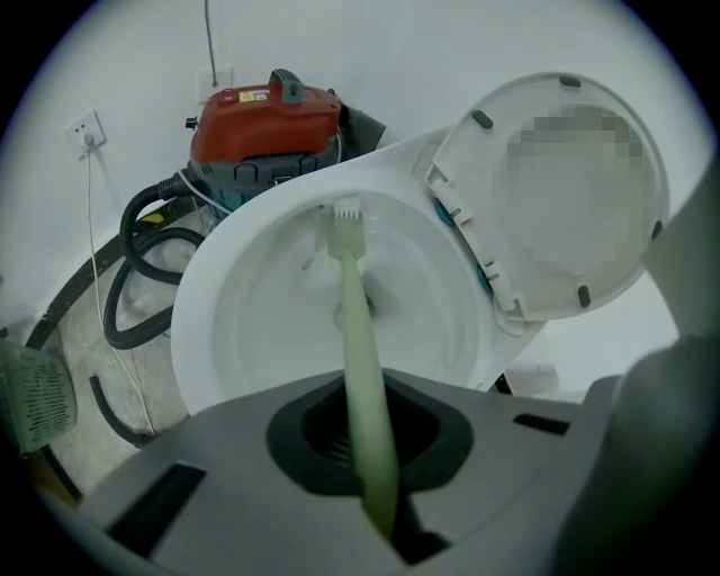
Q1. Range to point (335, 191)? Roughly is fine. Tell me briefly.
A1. Approximately 19 cm.

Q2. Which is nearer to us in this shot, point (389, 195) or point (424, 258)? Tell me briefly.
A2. point (389, 195)

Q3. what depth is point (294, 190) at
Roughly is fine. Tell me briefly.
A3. 17 cm.

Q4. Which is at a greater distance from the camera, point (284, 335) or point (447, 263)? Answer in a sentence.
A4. My answer is point (447, 263).

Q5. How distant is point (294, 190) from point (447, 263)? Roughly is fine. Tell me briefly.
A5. approx 27 cm

